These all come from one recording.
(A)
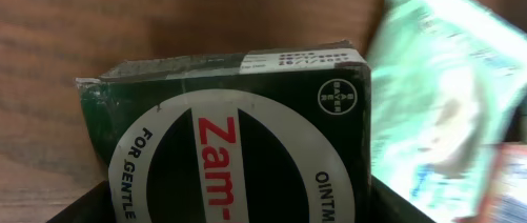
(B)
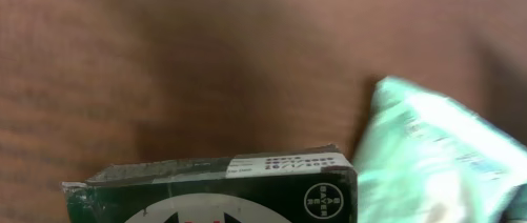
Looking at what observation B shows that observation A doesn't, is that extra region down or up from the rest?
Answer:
up
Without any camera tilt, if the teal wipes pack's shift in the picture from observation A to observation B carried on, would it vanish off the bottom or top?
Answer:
bottom
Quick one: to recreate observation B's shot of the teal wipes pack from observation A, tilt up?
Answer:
yes
